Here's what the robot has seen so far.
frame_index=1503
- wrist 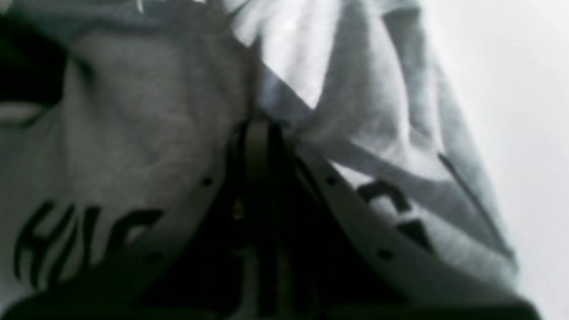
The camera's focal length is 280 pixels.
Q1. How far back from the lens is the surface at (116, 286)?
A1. 4.9cm

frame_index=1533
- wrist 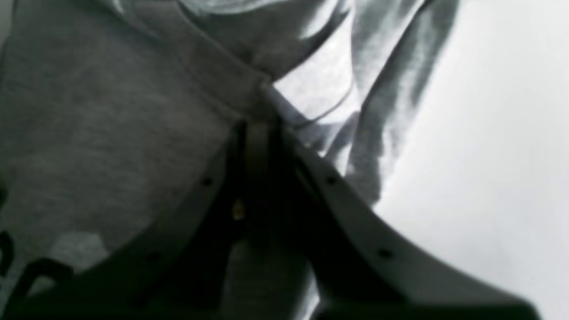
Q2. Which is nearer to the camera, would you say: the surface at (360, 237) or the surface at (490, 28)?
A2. The surface at (360, 237)

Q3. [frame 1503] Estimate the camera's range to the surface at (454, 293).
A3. 5.1cm

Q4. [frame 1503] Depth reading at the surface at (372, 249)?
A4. 6.1cm

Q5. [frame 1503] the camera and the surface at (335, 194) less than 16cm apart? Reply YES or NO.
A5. YES

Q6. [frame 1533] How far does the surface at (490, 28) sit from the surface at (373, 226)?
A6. 14.1cm

